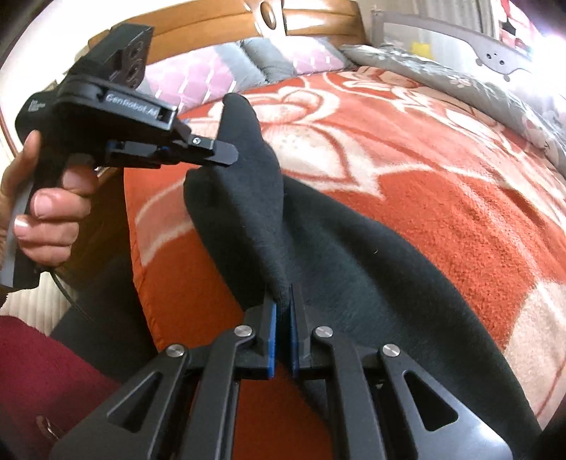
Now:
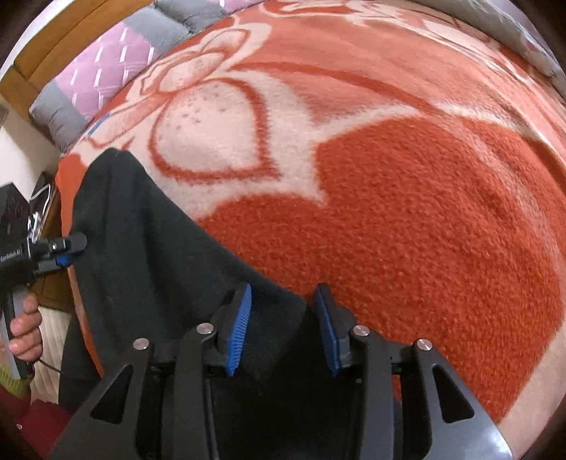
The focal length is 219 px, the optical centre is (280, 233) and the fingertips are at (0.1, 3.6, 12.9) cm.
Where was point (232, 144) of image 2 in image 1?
[325, 165]
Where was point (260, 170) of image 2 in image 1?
[346, 180]
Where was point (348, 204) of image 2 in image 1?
[395, 201]
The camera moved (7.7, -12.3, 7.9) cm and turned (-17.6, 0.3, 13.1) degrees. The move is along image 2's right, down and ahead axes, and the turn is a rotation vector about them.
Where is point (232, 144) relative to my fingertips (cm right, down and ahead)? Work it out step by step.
Same point in image 1: (325, 165)
Lens distortion: small
Without the rotation = (325, 165) rotated by (17.6, -0.3, -13.1) degrees = (303, 71)
Shift in y = 71 - 144 = -73 px
Pixels from centre = 71 - 233 = -162 px
Depth = (focal length * move down - pixels from centre * move ahead) / shift = (219 * (-12.3) - (-162) * 7.9) / (-73) = (-2693.7 - (-1279.8)) / (-73) = -1413.9 / (-73) = 19.4 cm
Right of the camera ~ -4.6 cm
Down from the camera ~ -8.5 cm
Offset = (right, down, depth) - fingertips = (-4.6, -8.5, 19.4) - (0.1, 3.6, 12.9) = (-4.7, -12.1, 6.5) cm
Between the fingers? no
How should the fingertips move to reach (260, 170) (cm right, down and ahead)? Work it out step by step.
Same point in image 1: (346, 180)
Lens distortion: too large to triangulate
Depth ~ 16.5 cm
Right of the camera ~ -1.6 cm
Down from the camera ~ -4.9 cm
Offset = (right, down, depth) - fingertips = (-1.6, -4.9, 16.5) - (0.1, 3.6, 12.9) = (-1.7, -8.5, 3.6) cm
Between the fingers? no
